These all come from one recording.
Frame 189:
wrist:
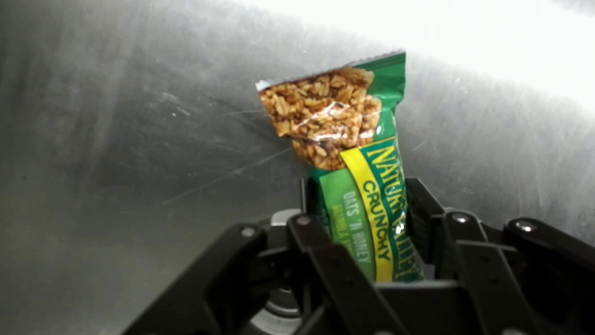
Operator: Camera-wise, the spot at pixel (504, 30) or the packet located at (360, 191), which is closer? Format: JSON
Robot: {"value": "packet located at (360, 191)"}
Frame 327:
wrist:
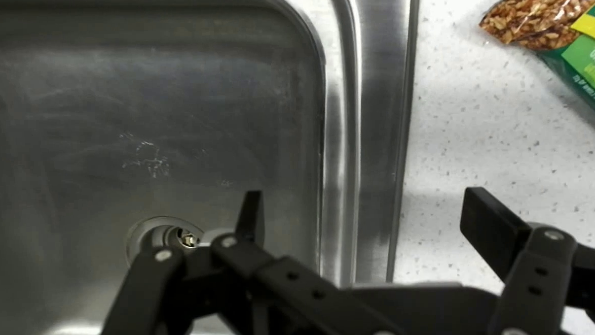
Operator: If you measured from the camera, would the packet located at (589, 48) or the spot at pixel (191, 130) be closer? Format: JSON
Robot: {"value": "packet located at (589, 48)"}
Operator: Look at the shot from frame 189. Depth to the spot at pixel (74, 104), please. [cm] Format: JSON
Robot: {"value_cm": 19}
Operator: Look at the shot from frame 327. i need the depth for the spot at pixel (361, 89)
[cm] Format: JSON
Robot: {"value_cm": 21}
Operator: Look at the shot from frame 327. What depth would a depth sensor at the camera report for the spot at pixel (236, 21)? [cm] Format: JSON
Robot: {"value_cm": 32}
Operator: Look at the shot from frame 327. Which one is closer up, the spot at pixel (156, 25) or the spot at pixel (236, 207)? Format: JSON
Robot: {"value": "spot at pixel (156, 25)"}
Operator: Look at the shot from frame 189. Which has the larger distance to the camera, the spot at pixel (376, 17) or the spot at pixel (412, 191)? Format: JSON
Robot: {"value": "spot at pixel (376, 17)"}
